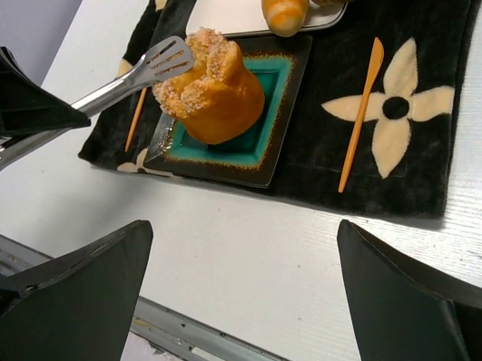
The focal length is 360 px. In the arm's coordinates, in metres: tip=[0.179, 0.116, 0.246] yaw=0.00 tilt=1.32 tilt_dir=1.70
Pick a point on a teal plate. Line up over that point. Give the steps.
Teal plate: pixel (267, 143)
Going straight down, the gripper lands at: (363, 293)
Error right in the image ≈ -0.089 m
Error up in the image ≈ 0.177 m
Image right, in the arm's axes = (cos(yaw), sin(yaw)) = (cos(0.00), sin(0.00)) = (1.000, 0.000)
Image up, in the arm's axes = (-sin(yaw), cos(yaw)) = (0.000, 1.000)
Move = error right · image right + error up · image up = -0.089 · (1.000, 0.000) + 0.177 · (0.000, 1.000) = (-0.089, 0.177) m
Goal = tip + move = (0.179, 0.116) + (-0.089, 0.177) = (0.090, 0.293) m
Distance to move = √((-0.089)² + 0.177²) = 0.198 m
Lined up to begin with (within 0.02 m)? 0.198 ≥ 0.02, so no
